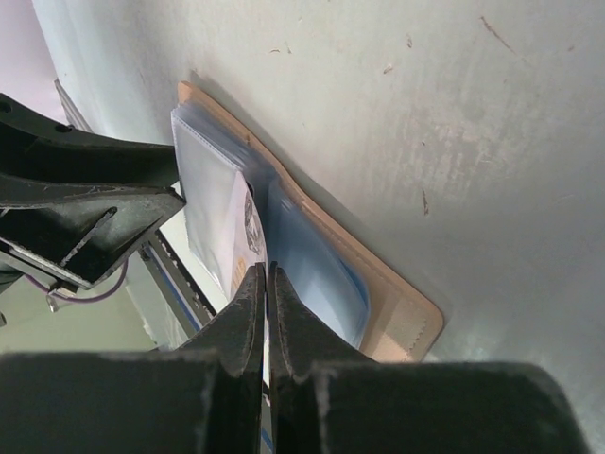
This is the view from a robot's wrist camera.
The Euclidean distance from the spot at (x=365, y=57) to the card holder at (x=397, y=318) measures 76 millimetres.
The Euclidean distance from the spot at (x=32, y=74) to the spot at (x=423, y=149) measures 805 millimetres.
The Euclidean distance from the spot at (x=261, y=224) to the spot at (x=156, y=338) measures 789 millimetres.
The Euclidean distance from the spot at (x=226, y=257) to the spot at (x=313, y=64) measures 102 millimetres.
